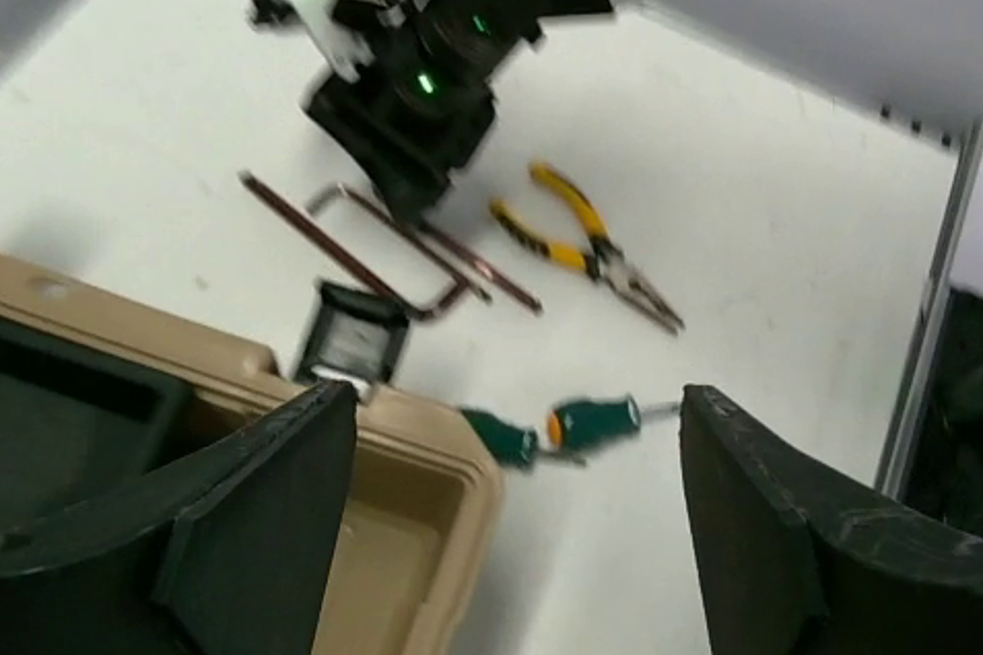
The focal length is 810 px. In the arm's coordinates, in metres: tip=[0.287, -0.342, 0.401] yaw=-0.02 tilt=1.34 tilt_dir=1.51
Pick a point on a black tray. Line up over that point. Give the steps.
Black tray: at (23, 427)
Going straight down, the gripper lands at: (455, 569)
Error right in the picture ≈ -0.203 m
Error up in the picture ≈ 0.062 m
Picture right, in the arm's axes = (cos(yaw), sin(yaw)) = (cos(-0.02), sin(-0.02)) = (1.000, -0.020)
Picture up, in the arm's axes = (-sin(yaw), cos(yaw)) = (0.020, 1.000)
Move = error right × picture right + error up × picture up = -0.203 × (1.000, -0.020) + 0.062 × (0.020, 1.000) = (-0.202, 0.066) m
New position = tip + move = (0.287, -0.342) + (-0.202, 0.066) = (0.085, -0.276) m
Length of the move = √((-0.202)² + 0.066²) = 0.213 m
Lined up before the move (within 0.02 m)? 0.213 ≥ 0.02, so no
